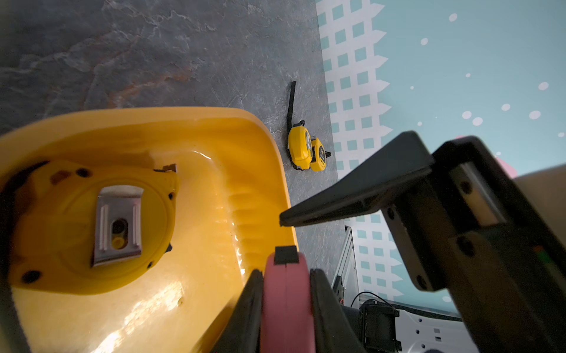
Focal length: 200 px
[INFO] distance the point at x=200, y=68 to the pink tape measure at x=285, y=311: 8 in
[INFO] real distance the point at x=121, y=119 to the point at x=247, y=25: 9 in
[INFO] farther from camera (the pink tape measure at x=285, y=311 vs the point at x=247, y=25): The point at x=247, y=25
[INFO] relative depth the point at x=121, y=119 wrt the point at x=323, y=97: -18 in
